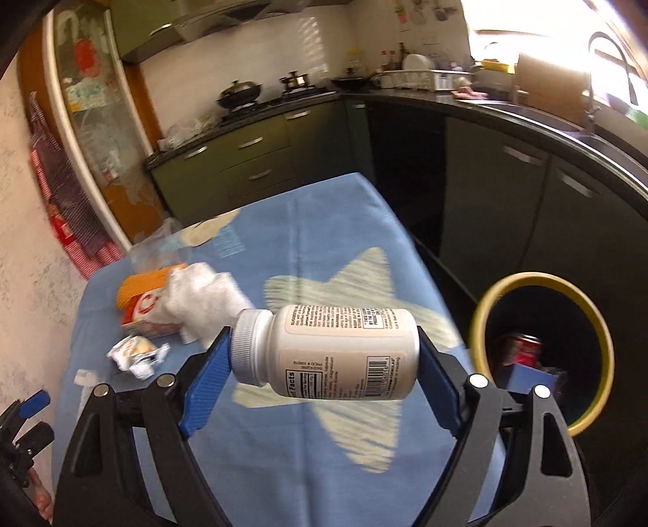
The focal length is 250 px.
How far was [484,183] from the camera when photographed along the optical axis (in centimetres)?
61.4

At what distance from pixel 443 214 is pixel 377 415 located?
0.93 meters

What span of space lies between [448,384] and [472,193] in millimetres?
819

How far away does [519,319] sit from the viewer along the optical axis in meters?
0.28

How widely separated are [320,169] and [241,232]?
1302 mm

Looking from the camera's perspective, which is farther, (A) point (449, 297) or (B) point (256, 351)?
(A) point (449, 297)

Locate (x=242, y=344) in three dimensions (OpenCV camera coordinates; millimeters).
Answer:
(-33, 33, 99)

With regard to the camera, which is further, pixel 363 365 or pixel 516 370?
pixel 516 370

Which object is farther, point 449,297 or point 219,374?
point 449,297

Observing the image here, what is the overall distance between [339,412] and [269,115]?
1483 mm

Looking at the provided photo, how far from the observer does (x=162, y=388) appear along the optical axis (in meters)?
0.06

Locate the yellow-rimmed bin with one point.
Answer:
(546, 348)

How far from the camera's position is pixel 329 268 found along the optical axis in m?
0.29

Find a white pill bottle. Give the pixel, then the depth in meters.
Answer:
(335,350), 0.094 meters

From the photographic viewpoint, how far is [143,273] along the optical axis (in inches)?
13.06

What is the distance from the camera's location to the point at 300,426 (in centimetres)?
16.6

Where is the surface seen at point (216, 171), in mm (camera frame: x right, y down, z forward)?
(-629, -575, 1337)

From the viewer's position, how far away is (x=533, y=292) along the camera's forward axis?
10.18 inches

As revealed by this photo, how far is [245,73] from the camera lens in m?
1.37
